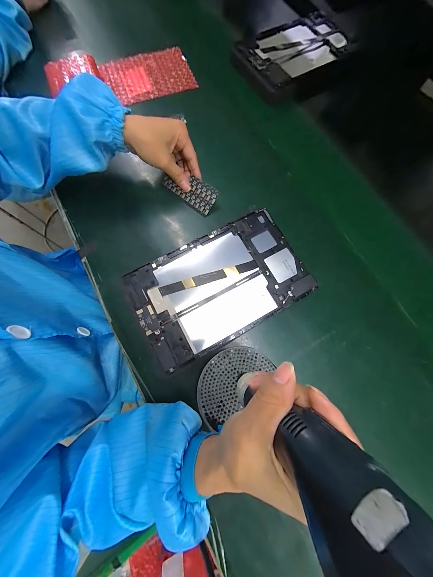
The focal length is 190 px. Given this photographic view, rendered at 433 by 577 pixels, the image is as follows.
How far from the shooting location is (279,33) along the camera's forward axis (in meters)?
0.41

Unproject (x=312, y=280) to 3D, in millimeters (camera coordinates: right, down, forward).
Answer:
(137, -12, 276)

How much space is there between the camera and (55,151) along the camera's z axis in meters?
0.25

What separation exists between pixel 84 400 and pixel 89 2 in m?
0.94

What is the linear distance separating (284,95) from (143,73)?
0.28 metres

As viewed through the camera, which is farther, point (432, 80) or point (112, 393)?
point (432, 80)

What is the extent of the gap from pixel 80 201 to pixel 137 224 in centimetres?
10.7

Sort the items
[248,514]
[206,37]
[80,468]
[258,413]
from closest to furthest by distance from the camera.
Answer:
1. [258,413]
2. [80,468]
3. [248,514]
4. [206,37]

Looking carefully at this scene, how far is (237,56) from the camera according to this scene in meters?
0.39

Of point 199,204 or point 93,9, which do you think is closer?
point 199,204

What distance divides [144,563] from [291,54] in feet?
3.57

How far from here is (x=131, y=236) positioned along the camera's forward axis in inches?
12.78

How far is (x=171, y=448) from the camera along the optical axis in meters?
0.18

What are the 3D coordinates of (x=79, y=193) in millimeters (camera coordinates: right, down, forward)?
(-240, -166, 339)

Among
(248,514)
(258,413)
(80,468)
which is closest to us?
(258,413)

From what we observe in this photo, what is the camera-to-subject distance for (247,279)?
0.906ft

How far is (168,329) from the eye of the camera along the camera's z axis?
25.8cm

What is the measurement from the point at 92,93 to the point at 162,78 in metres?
0.25

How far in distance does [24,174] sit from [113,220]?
11.8cm

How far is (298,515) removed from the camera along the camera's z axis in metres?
0.12

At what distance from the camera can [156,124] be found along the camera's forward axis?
26.2 centimetres

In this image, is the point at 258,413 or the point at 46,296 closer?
the point at 258,413

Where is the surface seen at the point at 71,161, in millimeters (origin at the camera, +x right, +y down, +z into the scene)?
(-191, -168, 257)
